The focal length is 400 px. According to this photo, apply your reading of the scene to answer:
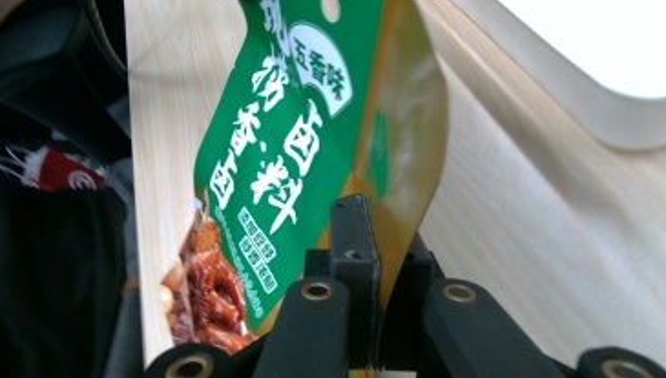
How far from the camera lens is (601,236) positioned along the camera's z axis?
0.174m

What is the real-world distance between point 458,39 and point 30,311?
1.285ft

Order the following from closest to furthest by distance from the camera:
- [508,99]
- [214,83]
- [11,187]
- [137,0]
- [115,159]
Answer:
[508,99]
[214,83]
[11,187]
[137,0]
[115,159]

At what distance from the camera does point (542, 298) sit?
0.563 ft

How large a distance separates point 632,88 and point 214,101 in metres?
0.280

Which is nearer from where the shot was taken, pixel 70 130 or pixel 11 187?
pixel 11 187

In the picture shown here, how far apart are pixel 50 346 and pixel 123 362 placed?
5.8 centimetres

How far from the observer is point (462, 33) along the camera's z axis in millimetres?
257

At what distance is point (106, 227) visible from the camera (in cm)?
40.1

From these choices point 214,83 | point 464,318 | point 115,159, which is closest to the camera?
point 464,318

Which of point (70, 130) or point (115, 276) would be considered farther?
point (70, 130)

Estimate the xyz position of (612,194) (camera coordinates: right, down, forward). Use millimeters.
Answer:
(126, 2, 180)

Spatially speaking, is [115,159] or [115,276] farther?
[115,159]

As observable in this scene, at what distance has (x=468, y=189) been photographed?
0.208m

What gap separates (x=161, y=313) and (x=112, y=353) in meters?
0.129

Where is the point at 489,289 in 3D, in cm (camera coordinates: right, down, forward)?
(7.2, 4.6, 18.2)

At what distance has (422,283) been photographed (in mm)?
77

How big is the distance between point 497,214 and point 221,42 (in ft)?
0.962

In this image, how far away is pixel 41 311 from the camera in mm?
325

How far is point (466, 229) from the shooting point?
19.8 cm

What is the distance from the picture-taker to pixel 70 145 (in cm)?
120.2

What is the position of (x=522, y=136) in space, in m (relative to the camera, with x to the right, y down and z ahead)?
(0.099, -0.028, 0.209)

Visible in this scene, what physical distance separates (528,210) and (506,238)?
0.017 m
